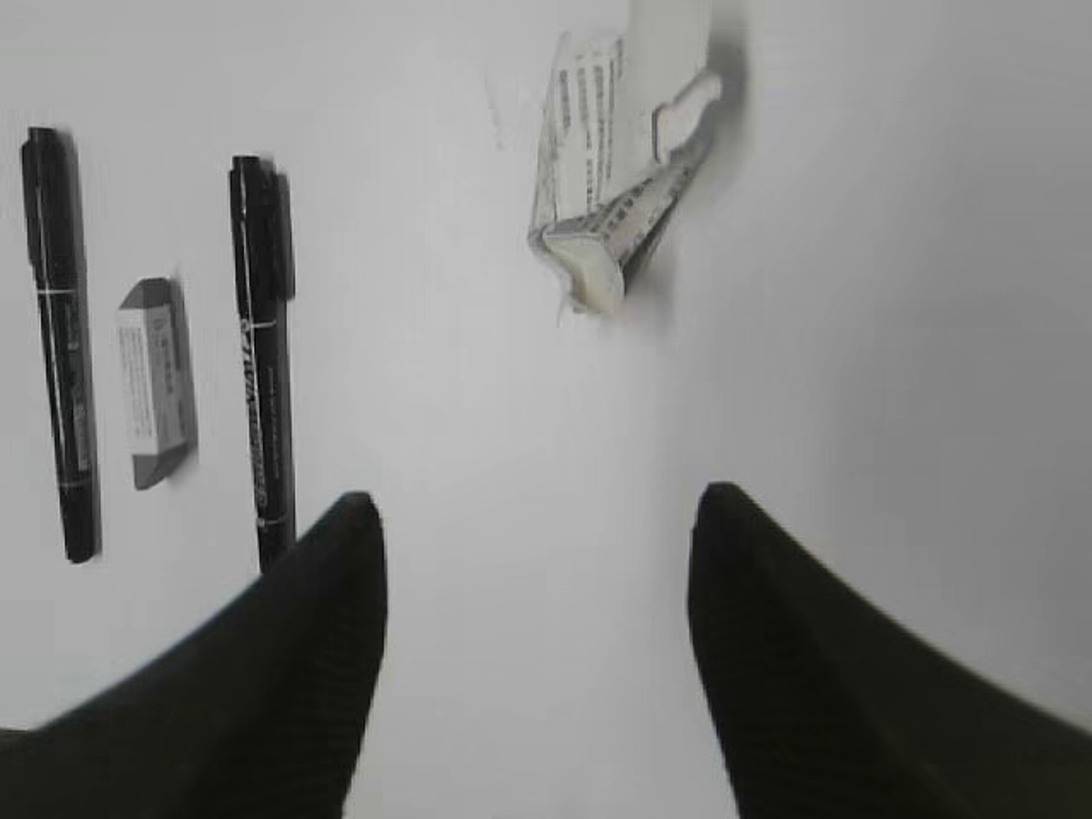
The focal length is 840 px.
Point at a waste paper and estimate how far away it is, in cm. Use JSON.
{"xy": [623, 171], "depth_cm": 22.3}
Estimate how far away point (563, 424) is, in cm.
25.2
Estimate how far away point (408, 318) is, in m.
0.254
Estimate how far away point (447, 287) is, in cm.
25.0
